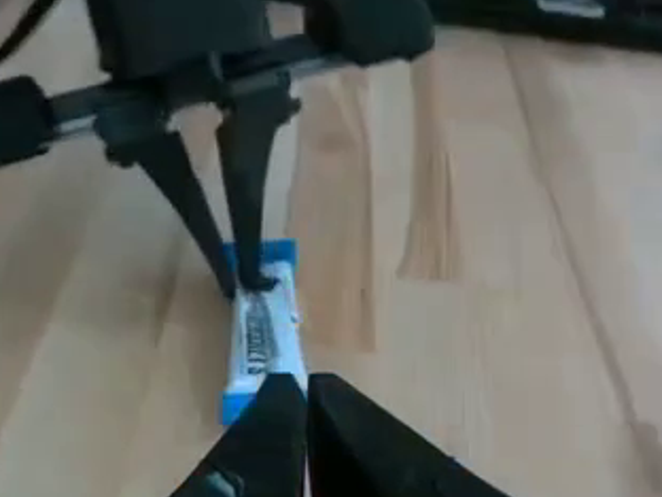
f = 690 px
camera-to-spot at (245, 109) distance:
26 cm.
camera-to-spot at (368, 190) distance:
37 cm.
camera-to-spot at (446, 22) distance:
54 cm.
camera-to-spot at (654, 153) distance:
44 cm.
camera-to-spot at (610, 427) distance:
28 cm.
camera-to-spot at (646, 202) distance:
40 cm.
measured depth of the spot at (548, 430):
27 cm.
